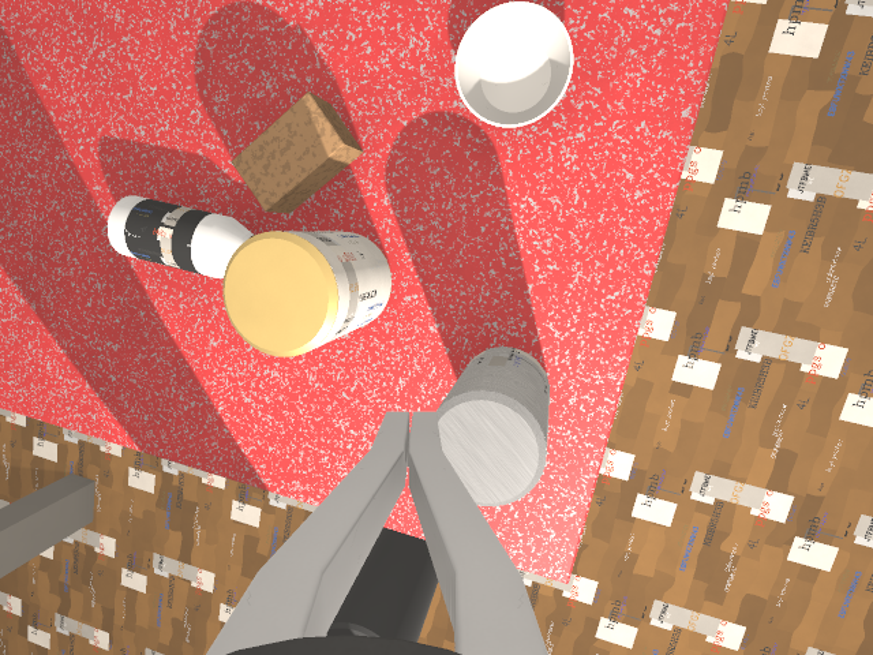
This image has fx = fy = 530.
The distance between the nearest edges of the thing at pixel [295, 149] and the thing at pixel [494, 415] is 17.1 cm.
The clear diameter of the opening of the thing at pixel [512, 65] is 7.1 cm.
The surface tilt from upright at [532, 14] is 27°.
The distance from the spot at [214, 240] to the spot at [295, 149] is 8.8 cm.
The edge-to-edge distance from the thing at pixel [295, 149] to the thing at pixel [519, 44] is 8.2 cm.
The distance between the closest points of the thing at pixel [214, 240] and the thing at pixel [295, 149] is 1.9 cm.
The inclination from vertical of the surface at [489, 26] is 28°.
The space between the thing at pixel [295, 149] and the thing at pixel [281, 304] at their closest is 3.1 cm.
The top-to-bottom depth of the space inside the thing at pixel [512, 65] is 2.2 cm.
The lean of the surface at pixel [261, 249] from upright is 89°.
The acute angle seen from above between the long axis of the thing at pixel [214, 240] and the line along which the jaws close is 12°.
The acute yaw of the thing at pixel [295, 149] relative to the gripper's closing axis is 35°.
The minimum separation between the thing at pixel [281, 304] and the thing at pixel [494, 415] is 7.7 cm.
